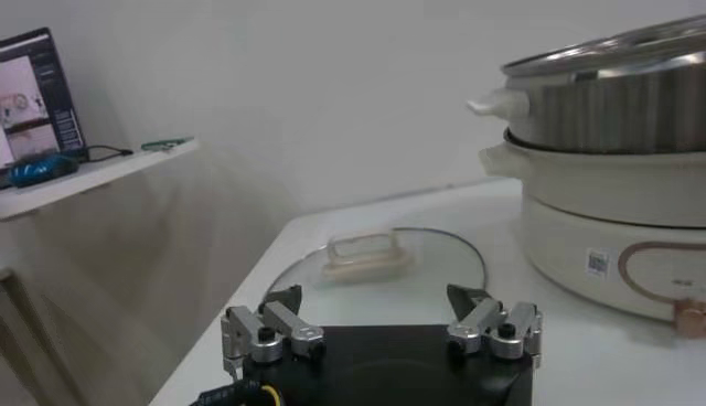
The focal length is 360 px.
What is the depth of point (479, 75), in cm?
64.4
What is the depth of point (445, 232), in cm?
54.7
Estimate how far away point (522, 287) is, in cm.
38.2
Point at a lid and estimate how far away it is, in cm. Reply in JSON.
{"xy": [373, 279], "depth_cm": 46.7}
